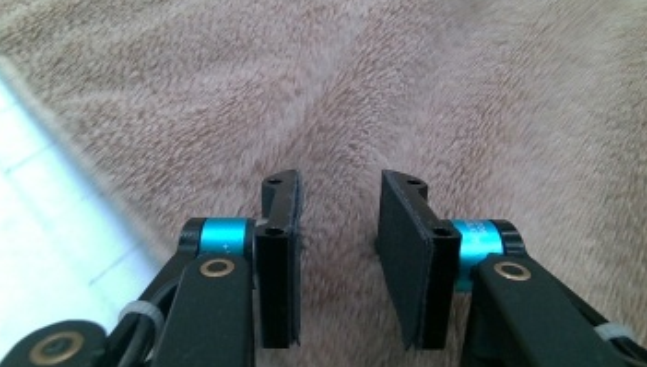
**What's the camera depth reading for the point at 268,122?
a: 131 mm
b: 63 mm
c: 572 mm
d: 274 mm**
a

**depth from camera for the point at 188,305
a: 60 mm
b: 109 mm
c: 196 mm**
a

**Identify the one closer to the camera: the point at 196,17 or the point at 305,249.
a: the point at 305,249
b: the point at 196,17**
a

**How far off is the point at 598,74 from whoever took this picture?
a: 74 mm
b: 156 mm**
b

**What distance is the point at 268,8 from the camera at?
a: 159 mm
b: 264 mm**
a

**Less than 200 mm from the camera: is that where the point at 222,82 is?
a: No
b: Yes**
b

